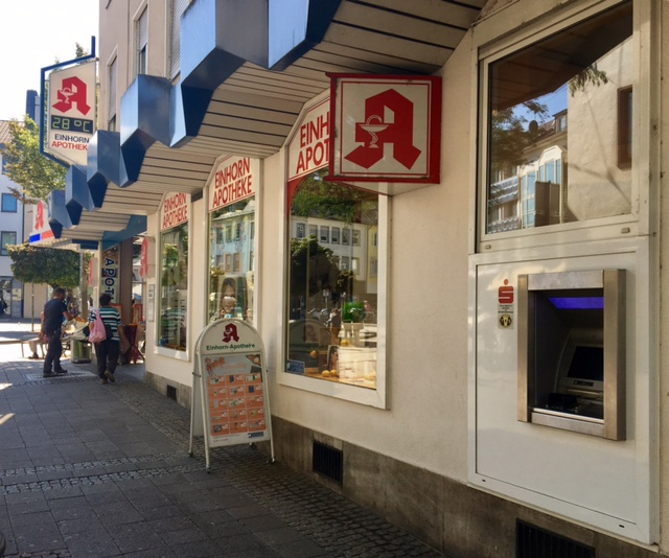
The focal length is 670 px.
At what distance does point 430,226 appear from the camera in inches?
185

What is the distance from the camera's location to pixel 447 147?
4.54 metres

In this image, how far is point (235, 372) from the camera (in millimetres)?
6637

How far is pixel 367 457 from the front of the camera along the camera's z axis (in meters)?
5.22

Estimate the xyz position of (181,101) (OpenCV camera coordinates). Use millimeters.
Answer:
(-1316, -1523, 5738)

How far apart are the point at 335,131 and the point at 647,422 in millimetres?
2663

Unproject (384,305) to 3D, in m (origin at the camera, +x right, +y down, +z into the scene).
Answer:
(0.38, 0.20, 5.10)

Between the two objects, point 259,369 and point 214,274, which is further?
point 214,274

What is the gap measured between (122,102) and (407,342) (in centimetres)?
487

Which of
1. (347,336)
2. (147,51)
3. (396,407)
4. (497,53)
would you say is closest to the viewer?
(497,53)

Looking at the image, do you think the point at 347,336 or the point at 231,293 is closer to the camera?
the point at 347,336

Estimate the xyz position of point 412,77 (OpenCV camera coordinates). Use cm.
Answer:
(54, -138, 459)

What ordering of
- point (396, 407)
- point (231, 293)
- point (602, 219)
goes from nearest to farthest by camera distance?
point (602, 219), point (396, 407), point (231, 293)

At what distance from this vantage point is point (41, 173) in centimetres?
2219

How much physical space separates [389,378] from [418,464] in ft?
2.22

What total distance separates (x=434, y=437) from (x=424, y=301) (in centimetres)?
94

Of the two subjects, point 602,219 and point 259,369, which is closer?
point 602,219

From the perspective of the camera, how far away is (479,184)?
4234 millimetres

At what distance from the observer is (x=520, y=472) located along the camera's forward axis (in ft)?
12.3

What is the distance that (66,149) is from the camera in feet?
44.5

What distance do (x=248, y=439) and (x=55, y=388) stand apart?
6731 millimetres

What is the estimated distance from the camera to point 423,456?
15.2 feet

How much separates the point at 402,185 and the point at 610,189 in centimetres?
168
